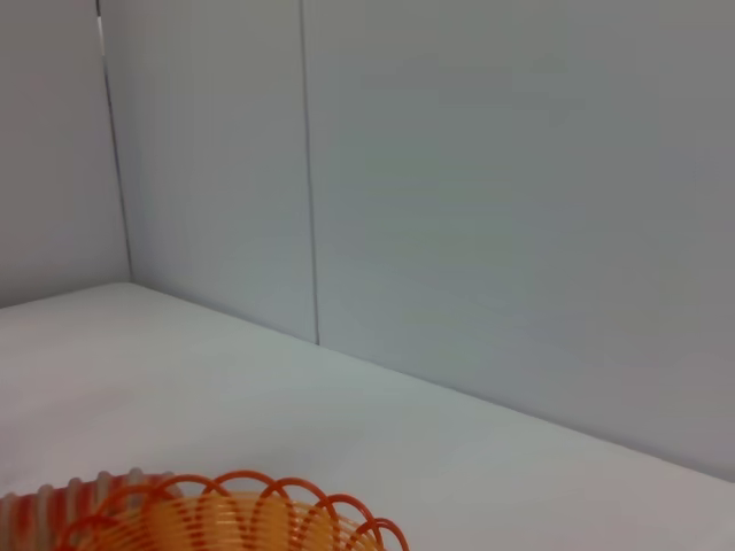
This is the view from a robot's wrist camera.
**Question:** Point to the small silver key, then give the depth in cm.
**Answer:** No small silver key in this image.

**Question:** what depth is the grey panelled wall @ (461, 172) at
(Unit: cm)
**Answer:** 53.2

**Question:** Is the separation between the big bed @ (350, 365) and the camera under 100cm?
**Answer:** No big bed in view.

